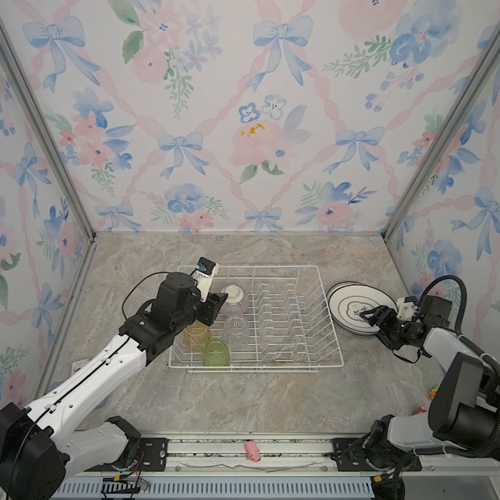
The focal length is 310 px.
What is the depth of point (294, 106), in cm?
90.3
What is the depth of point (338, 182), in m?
1.090
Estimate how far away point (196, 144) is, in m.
0.985
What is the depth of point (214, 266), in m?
0.681
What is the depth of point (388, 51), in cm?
79.1
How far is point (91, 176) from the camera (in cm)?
106.4
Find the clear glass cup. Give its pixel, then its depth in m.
(236, 328), 0.854 m
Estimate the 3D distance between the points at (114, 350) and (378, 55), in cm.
93.7
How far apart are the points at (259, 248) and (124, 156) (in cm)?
57.1
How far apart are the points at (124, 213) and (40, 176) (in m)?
0.318
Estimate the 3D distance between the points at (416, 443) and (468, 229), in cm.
61.9
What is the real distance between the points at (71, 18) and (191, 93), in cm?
31.9
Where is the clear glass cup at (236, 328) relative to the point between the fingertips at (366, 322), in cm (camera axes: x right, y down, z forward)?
-39.0, 0.4, -6.6
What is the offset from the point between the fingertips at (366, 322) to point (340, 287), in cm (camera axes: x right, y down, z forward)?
-3.7, -9.5, 10.5
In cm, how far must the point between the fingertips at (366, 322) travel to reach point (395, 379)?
17.0
